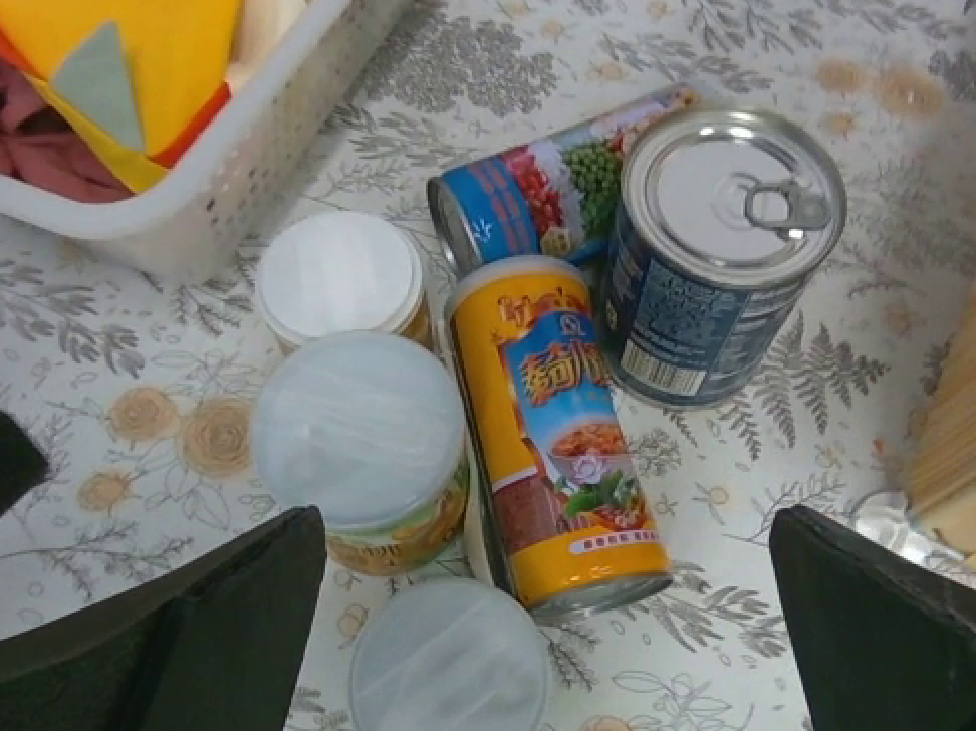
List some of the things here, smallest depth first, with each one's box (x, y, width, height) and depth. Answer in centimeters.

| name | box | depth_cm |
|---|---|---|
| jar with white lid | [251, 331, 219, 245] | 27.3 |
| orange drink can | [448, 257, 223, 366] | 28.7 |
| blue fruit can | [598, 108, 247, 300] | 29.2 |
| jar with white lid | [255, 211, 179, 142] | 31.1 |
| blue fruit can | [428, 84, 271, 191] | 34.9 |

